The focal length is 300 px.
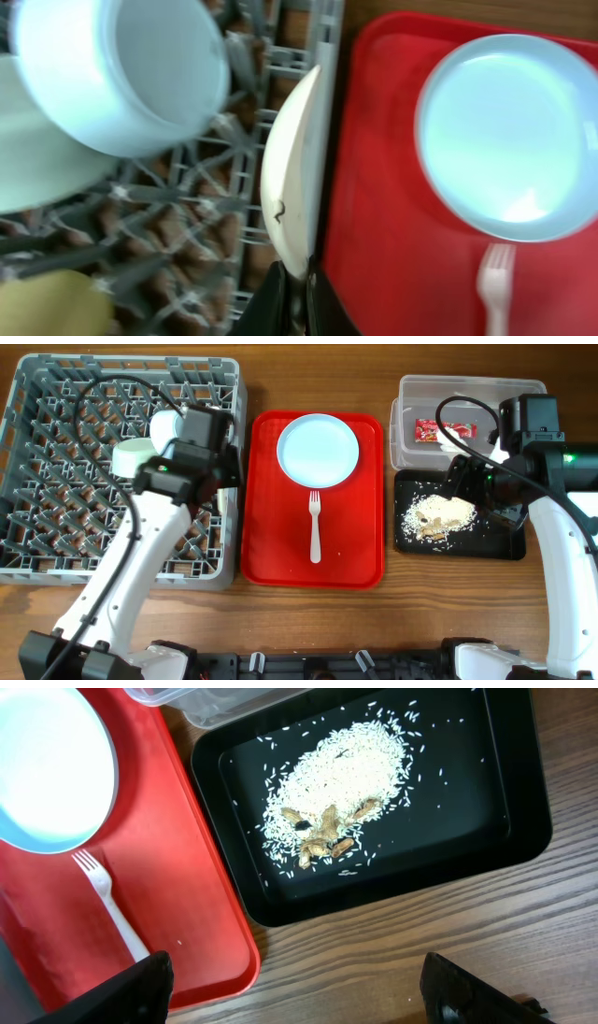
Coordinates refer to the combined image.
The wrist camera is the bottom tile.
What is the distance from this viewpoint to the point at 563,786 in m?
0.268

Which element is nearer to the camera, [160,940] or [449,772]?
[449,772]

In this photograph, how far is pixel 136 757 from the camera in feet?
1.006

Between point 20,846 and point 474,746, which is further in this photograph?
point 20,846

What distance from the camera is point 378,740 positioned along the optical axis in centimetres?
27.4

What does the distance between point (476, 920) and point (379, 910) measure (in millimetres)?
98

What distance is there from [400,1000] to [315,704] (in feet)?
1.050

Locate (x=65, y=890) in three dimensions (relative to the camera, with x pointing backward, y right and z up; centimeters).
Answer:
(-35.2, -27.0, -4.2)

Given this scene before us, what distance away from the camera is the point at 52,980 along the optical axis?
0.385m

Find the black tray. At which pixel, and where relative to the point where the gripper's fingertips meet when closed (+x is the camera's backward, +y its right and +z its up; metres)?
[476, 800], offset (-0.183, 0.166, 0.085)

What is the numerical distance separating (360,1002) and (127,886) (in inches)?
11.59

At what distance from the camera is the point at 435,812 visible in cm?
28.4

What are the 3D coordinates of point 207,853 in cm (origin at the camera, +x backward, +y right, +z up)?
(-32.1, -9.4, 0.2)

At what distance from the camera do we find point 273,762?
291mm

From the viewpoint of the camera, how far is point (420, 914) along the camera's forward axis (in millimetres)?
310

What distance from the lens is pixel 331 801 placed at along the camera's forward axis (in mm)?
289

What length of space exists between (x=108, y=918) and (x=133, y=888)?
0.052m

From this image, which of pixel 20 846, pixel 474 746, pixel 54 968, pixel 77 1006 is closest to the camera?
pixel 77 1006
